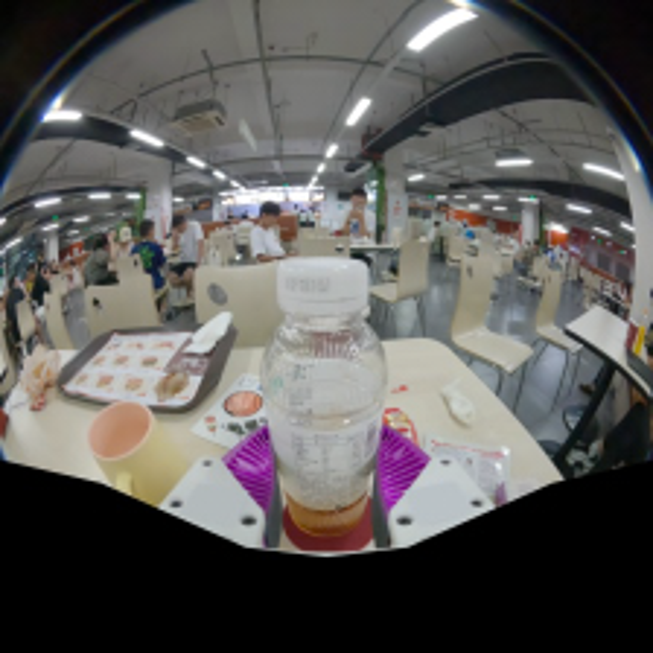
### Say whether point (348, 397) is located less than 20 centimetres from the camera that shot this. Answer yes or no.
yes

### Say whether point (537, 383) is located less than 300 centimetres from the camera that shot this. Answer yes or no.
yes

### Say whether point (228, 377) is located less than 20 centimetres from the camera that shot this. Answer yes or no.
no

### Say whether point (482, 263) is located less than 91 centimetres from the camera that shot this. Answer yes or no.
no

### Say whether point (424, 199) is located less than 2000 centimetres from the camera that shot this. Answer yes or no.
yes

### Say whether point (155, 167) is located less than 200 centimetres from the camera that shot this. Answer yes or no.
no

